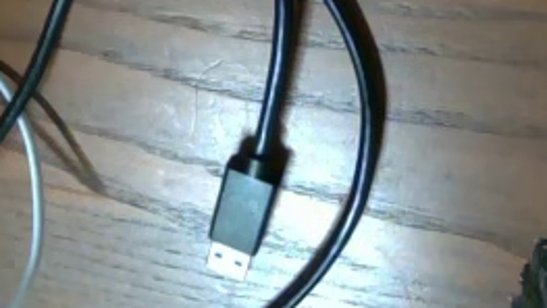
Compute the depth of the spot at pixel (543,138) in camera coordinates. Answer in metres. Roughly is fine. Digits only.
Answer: 0.16
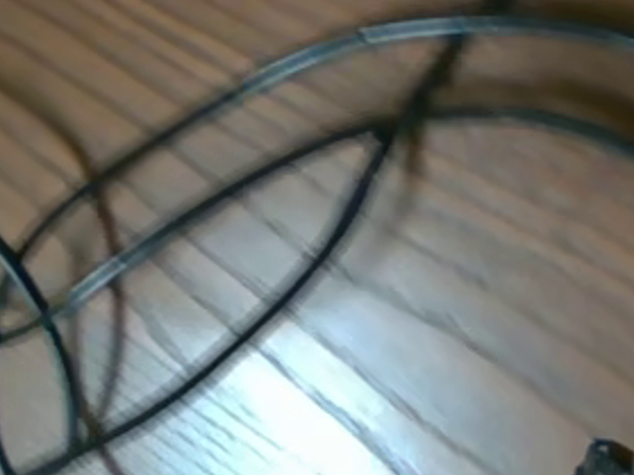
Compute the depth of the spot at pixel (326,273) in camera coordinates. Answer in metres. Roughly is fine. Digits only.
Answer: 0.19
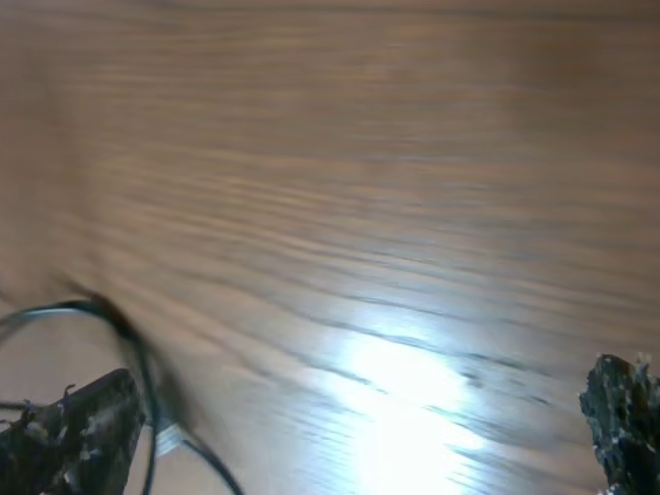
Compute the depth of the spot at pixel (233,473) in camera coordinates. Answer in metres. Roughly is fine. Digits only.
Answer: 0.28
